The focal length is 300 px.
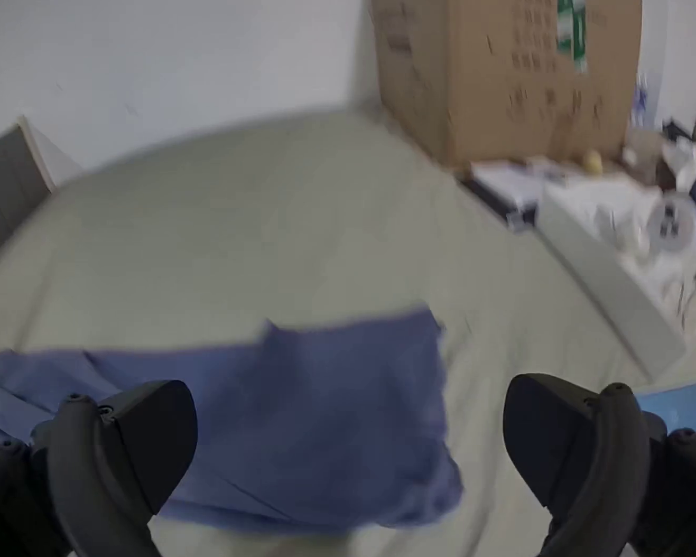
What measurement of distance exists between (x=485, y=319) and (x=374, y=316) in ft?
0.388

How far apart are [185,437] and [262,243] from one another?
348 mm

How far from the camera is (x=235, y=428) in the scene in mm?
237

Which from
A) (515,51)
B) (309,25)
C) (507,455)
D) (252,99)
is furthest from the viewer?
(252,99)

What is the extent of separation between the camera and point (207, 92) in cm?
84.0

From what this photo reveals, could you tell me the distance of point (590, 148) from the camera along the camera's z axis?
50.2 centimetres

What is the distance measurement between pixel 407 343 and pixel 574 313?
20.0cm

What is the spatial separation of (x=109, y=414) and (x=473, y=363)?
27.7 cm

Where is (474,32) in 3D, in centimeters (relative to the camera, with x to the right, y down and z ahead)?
(20.9, -38.9, 34.4)

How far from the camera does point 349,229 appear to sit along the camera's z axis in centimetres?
41.4

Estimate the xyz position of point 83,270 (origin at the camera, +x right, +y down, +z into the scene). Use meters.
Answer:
(-0.478, 0.003, 0.407)

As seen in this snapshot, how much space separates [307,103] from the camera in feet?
3.052

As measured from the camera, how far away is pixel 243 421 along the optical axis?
24.1 cm

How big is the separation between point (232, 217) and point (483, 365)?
1.366ft

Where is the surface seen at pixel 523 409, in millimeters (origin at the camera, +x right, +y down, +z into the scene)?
(54, 42, 78)

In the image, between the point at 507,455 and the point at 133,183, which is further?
the point at 133,183

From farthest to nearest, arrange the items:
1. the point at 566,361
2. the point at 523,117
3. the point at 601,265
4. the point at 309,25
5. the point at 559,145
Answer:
the point at 309,25 > the point at 559,145 > the point at 523,117 > the point at 601,265 > the point at 566,361

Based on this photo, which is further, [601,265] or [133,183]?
[133,183]

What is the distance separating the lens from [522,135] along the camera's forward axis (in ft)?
1.578

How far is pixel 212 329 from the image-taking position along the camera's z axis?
1.024 feet

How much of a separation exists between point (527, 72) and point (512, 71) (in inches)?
1.40

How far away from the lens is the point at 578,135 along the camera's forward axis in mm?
478

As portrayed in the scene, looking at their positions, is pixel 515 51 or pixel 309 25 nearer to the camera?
pixel 515 51
